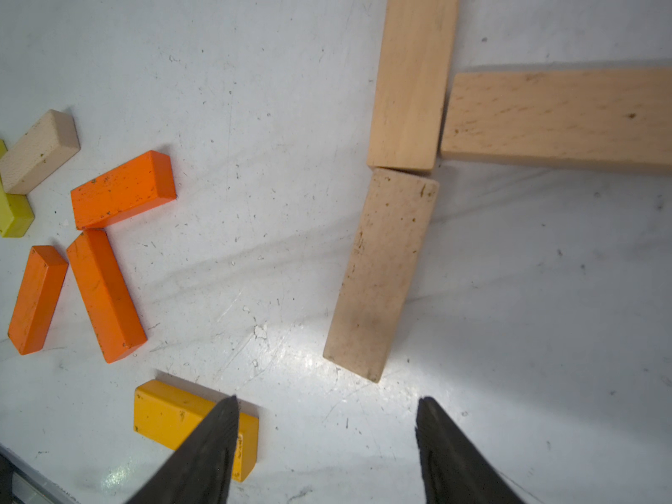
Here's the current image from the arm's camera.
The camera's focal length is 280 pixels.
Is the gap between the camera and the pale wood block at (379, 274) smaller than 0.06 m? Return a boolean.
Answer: false
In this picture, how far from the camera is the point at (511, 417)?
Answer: The camera is 0.126 m from the point at (511, 417).
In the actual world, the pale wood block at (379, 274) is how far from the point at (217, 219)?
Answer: It's about 0.109 m.
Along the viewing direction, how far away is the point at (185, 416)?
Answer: Depth: 0.169 m.
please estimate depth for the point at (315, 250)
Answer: I'd say 0.154 m.
